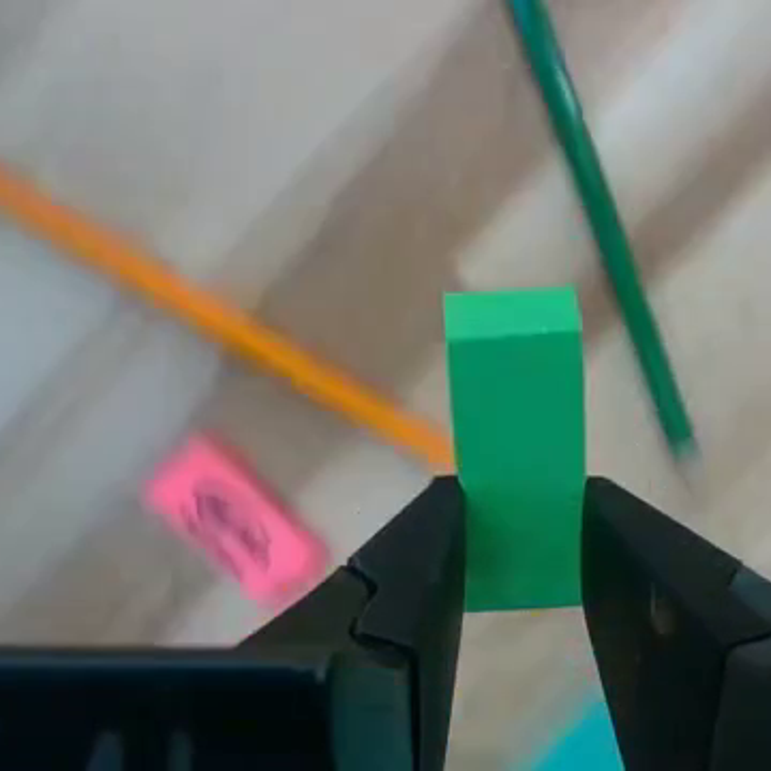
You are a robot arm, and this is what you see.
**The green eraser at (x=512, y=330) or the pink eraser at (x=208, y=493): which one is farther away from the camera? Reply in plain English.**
My answer is the pink eraser.

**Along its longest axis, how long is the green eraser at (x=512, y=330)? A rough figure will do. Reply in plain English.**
Approximately 0.05 m.

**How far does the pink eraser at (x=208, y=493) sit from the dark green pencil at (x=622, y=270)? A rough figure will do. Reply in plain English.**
roughly 0.12 m

